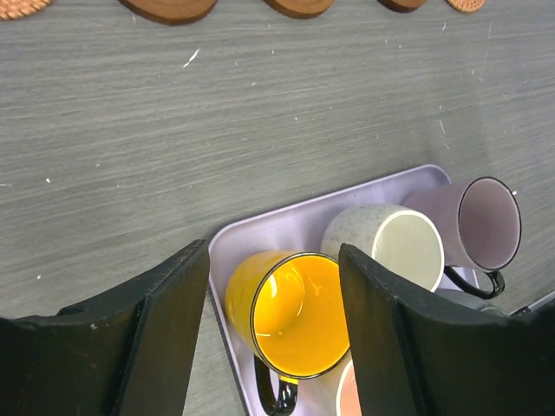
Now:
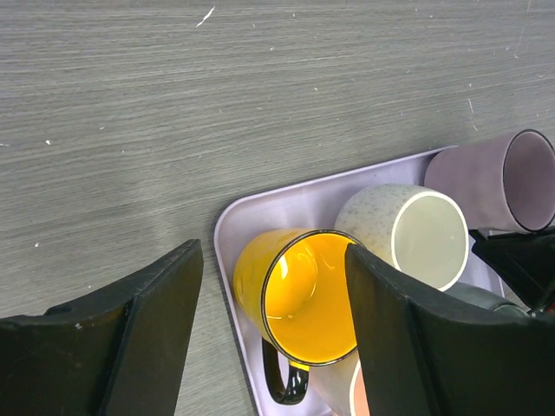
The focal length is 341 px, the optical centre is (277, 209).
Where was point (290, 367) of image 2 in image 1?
[280, 381]
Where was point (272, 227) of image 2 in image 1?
[260, 249]
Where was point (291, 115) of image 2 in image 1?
[274, 144]
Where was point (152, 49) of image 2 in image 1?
[142, 90]
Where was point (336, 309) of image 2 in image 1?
[322, 325]
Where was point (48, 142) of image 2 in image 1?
[47, 180]
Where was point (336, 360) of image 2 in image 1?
[322, 372]
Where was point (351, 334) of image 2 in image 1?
[336, 347]
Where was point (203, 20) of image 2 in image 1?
[189, 61]
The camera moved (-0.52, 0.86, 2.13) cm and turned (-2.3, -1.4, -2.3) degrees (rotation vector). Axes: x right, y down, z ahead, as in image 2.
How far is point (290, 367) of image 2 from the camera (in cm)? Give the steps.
In image 1: (280, 381)
Lens distortion: small
Corrected for the turn = (280, 381) rotated by (2.3, 1.4, 2.3) degrees = (282, 364)
Disparity in x = 282 − 290 = -8 px, too small to triangulate
Depth by eye ≈ 22.2 cm
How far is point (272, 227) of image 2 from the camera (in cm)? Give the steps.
In image 1: (260, 249)
Lens distortion: small
Corrected for the turn = (260, 249) rotated by (2.3, 1.4, 2.3) degrees = (267, 235)
Disparity in y = 235 − 227 = 8 px, too small to triangulate
Depth by eye ≈ 29.5 cm
